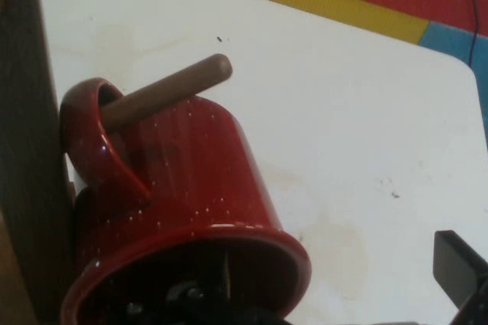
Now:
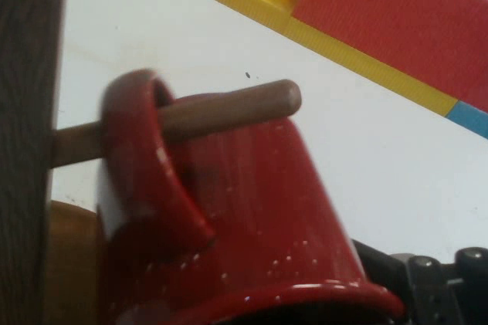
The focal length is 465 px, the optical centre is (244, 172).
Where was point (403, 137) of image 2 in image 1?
[371, 70]
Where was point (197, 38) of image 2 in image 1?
[165, 12]
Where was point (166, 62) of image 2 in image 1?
[141, 41]
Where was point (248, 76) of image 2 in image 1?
[219, 39]
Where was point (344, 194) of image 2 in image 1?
[321, 133]
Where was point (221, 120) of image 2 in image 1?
[181, 94]
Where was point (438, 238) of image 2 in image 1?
[410, 156]
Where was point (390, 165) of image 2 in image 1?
[361, 99]
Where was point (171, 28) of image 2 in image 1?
[139, 7]
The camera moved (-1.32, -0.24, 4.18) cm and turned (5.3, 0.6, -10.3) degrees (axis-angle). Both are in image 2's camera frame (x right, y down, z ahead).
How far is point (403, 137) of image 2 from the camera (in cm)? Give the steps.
Same point in image 1: (371, 70)
Lens distortion: small
Without the rotation = (371, 70) rotated by (-5.3, -0.6, 10.3) degrees = (376, 138)
Disparity in x = 376 - 403 = -27 px
Pixels from centre = 376 - 244 = 132 px
Depth = (focal length × move right - pixels from centre × move ahead) / disparity = (465 × (-1.32) - 132 × 4.18) / (-27) = (-613.8 - 551.76) / (-27) = -1165.56 / (-27) = 43.2 cm
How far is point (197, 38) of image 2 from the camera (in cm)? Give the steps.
Same point in image 1: (165, 12)
Lens distortion: small
Without the rotation = (165, 12) rotated by (-5.3, -0.6, 10.3) degrees = (188, 47)
Disparity in x = 188 - 197 = -9 px, too small to triangulate
Depth ≈ 42.7 cm
